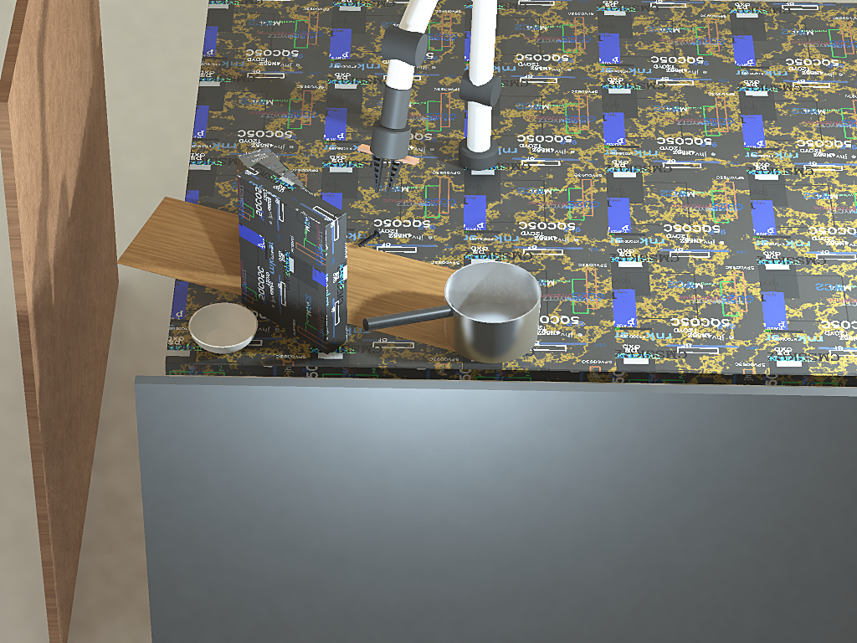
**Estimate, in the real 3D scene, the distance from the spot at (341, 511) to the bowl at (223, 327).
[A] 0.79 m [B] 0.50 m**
[B] 0.50 m

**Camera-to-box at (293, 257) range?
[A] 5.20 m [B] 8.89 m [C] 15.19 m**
[A] 5.20 m

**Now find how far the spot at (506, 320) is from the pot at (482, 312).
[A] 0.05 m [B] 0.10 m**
[A] 0.05 m

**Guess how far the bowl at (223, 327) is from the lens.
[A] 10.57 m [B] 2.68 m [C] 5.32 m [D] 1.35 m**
[C] 5.32 m

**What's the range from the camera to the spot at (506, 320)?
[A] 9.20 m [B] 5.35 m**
[B] 5.35 m

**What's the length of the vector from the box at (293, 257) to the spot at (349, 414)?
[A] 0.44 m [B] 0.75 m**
[A] 0.44 m

